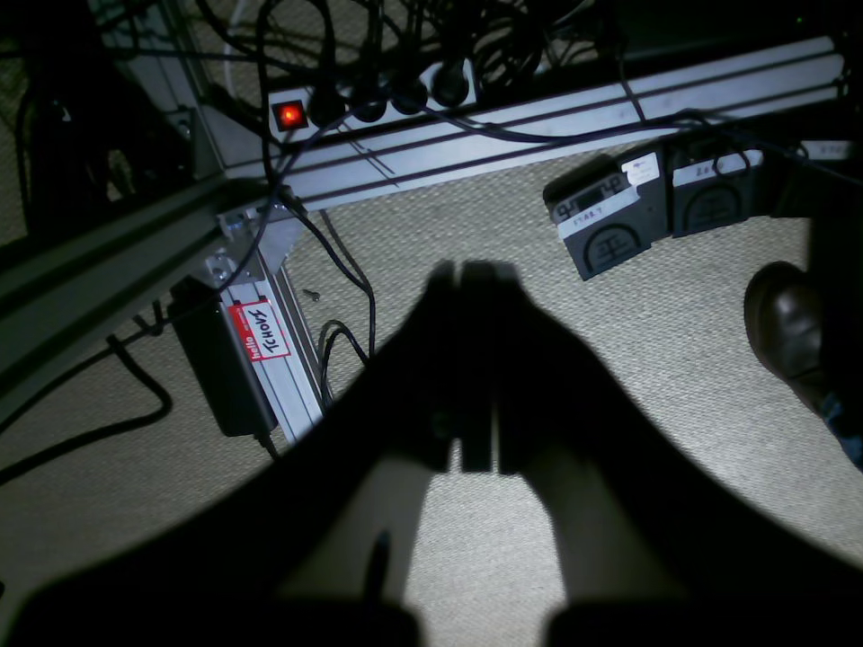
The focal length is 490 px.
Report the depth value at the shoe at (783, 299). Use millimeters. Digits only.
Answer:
634
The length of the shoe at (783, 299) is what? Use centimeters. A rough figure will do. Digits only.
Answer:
18
